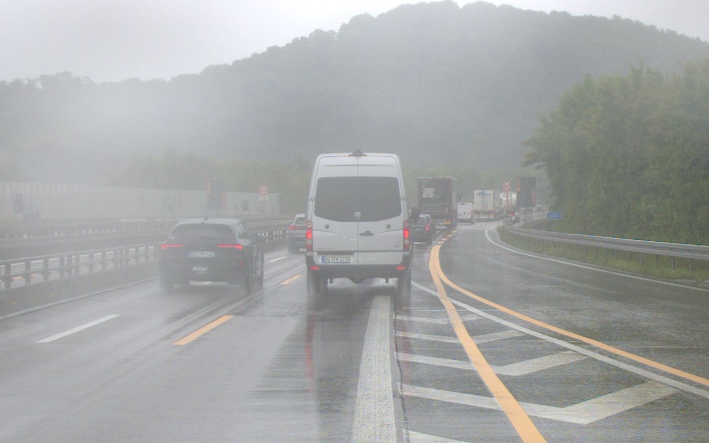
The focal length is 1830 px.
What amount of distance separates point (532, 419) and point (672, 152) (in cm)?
5216

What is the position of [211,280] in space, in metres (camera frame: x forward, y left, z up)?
(34.75, 2.70, -1.10)

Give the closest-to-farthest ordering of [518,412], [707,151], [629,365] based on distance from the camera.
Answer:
[518,412] < [629,365] < [707,151]

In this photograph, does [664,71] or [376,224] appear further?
[664,71]

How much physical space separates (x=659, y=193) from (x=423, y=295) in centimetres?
3731

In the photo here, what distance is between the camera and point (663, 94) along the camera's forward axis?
69.3m

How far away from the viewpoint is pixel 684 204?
60.5 metres

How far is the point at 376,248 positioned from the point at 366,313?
3.88ft

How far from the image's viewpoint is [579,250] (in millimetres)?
63691

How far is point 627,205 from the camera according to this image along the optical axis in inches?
2976

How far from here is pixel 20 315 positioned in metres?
26.2

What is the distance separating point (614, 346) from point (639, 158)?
52.8 meters

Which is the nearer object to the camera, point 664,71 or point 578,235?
point 578,235

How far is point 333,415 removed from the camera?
1312 inches

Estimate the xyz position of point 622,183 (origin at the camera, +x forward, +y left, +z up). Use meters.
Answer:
(79.31, -11.59, 1.63)

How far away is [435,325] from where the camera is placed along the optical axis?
3321 cm

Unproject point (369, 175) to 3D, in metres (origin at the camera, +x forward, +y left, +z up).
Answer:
(33.40, -0.27, 0.84)

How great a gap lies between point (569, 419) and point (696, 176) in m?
47.2

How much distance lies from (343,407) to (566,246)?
37.6 metres

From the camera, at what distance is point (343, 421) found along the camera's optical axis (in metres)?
33.3

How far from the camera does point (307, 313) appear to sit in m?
33.2

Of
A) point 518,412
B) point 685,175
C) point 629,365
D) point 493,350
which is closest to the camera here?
point 518,412

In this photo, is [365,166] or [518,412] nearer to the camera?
[518,412]
